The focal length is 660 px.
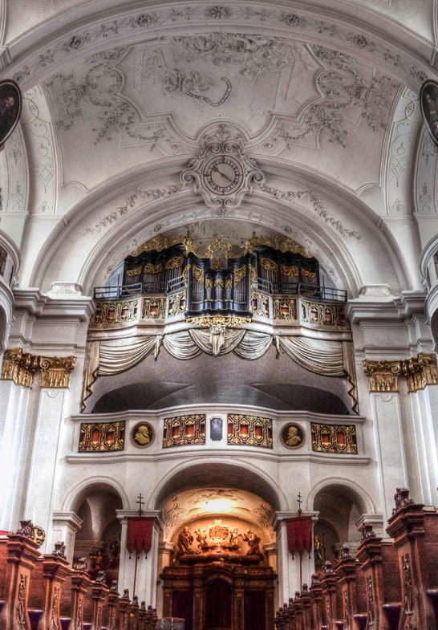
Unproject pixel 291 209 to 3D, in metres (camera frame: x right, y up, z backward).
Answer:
(1.78, 2.58, -16.25)

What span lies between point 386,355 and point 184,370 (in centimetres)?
504

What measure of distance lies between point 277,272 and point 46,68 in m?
7.99

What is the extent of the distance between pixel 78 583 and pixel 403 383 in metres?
9.29

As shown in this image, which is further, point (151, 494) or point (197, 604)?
point (197, 604)

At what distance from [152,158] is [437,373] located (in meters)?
8.18

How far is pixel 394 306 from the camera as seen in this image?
14.7m

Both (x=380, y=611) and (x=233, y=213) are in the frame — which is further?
(x=233, y=213)

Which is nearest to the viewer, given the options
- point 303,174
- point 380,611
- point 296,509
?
point 380,611

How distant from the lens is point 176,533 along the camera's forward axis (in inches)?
712

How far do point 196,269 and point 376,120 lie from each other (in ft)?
17.3

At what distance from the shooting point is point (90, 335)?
15.4m

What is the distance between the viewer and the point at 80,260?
15533mm

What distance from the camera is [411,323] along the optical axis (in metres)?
14.5

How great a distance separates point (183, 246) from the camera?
17.3 m

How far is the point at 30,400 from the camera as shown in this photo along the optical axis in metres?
13.8

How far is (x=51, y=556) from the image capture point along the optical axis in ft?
19.6

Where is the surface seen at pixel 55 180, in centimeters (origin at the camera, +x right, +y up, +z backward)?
(-374, 307, -1520)

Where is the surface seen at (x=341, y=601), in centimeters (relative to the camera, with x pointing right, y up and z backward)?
(113, -265, -606)

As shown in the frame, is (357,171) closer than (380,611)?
No

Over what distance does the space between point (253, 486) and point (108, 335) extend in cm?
492

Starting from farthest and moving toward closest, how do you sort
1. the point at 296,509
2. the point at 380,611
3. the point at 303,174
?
the point at 303,174 > the point at 296,509 > the point at 380,611

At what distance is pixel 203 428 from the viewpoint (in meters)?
14.1
